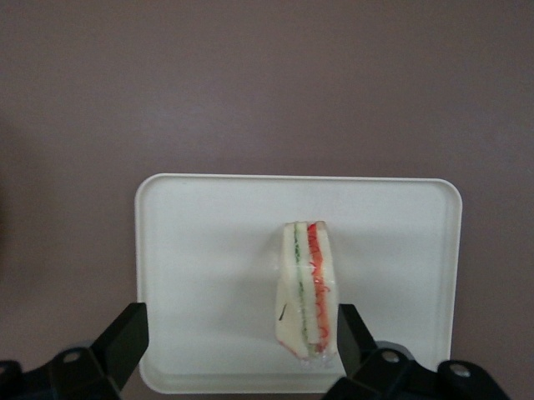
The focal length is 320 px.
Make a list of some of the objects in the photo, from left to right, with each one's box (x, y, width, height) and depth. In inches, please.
1. white plastic tray: [135, 174, 326, 219], 14.9 in
2. wrapped sandwich: [275, 221, 64, 140], 11.8 in

